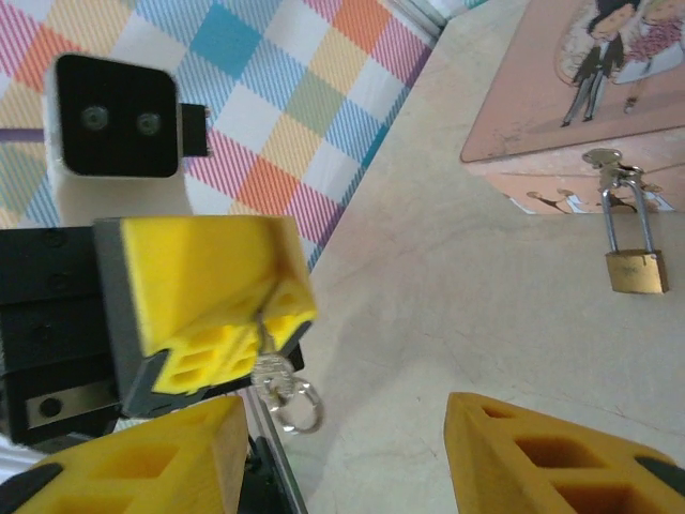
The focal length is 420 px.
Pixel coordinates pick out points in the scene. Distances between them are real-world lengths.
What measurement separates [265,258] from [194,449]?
4.3 cm

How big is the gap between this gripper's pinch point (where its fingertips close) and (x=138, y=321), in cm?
5.2

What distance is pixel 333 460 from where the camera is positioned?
450mm

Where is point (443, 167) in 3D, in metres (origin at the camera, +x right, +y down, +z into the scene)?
(0.133, -0.114, 0.528)

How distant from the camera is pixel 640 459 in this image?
6.2 cm

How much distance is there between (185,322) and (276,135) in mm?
689

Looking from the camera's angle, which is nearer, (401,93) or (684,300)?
(684,300)

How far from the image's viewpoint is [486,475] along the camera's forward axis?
69 millimetres

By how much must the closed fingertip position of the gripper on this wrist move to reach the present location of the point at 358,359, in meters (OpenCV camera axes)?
(0.023, 0.084, 0.404)

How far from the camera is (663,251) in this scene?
0.874 ft

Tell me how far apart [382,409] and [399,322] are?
0.09m

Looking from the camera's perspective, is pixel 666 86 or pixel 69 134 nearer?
pixel 69 134

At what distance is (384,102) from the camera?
0.80 meters

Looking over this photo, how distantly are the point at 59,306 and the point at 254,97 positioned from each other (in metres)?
0.65

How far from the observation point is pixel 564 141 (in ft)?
0.86

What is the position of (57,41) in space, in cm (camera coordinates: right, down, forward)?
(-40.3, -31.2, 59.9)

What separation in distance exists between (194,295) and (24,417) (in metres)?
0.08

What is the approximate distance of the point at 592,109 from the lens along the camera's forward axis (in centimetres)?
25.4

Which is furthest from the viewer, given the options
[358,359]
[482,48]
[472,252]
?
[482,48]

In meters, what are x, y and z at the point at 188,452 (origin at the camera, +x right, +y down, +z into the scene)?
(-0.024, 0.031, 0.067)

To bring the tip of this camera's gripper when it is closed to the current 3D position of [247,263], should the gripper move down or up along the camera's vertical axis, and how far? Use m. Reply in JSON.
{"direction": "up", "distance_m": 0.034}

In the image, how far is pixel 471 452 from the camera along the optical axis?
7.6cm

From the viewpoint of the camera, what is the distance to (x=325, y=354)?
1.855 ft

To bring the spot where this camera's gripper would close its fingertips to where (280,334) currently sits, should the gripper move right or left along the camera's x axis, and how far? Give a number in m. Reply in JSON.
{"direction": "left", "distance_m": 0.018}

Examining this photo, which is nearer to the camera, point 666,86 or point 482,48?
point 666,86

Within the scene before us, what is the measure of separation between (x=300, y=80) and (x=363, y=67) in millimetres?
125

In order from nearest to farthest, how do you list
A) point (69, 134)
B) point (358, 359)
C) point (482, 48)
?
1. point (69, 134)
2. point (358, 359)
3. point (482, 48)
